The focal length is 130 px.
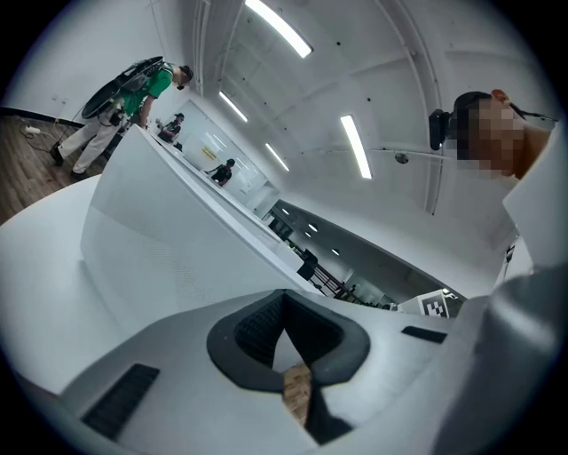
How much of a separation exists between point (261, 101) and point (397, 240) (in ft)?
18.01

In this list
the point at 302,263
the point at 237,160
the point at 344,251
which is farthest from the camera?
the point at 344,251

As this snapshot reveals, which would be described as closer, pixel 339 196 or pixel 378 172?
pixel 378 172

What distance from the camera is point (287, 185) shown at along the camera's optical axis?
5.76 m

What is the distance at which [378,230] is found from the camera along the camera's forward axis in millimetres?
2792

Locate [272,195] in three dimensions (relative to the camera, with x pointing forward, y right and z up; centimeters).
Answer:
(562.8, -43.3, 126.0)

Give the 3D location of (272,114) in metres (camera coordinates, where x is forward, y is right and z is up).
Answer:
(3.748, -0.370, 3.740)

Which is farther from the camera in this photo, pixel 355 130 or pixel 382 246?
pixel 382 246

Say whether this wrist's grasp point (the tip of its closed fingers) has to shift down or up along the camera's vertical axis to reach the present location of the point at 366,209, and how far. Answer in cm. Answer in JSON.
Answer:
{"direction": "up", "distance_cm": 47.9}

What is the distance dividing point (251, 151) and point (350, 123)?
13.614 ft

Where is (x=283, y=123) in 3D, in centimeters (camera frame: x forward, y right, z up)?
(382.9, 1.7, 336.2)

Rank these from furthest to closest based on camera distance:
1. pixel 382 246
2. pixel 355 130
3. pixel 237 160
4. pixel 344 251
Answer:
pixel 344 251 > pixel 237 160 > pixel 382 246 > pixel 355 130

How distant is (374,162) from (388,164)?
1.042ft

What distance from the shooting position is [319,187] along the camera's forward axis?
452.3 centimetres

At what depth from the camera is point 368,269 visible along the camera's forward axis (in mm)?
4854

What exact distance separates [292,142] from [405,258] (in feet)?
16.13

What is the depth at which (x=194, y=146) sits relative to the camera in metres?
0.21

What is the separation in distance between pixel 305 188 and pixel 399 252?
12.083 ft

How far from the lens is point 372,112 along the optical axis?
1734 mm

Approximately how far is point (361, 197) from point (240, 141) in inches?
180.32

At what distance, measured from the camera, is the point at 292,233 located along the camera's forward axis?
596.3 cm

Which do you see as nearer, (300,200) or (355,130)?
(355,130)

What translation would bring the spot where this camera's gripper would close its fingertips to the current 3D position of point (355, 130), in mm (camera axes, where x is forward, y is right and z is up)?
(1448, 1034, 1427)

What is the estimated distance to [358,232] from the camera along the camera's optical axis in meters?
3.10

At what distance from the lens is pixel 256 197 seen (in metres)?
5.39

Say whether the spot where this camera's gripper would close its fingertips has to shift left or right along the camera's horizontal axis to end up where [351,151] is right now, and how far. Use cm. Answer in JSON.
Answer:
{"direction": "right", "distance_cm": 168.1}

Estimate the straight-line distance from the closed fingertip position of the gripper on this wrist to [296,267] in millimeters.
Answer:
258
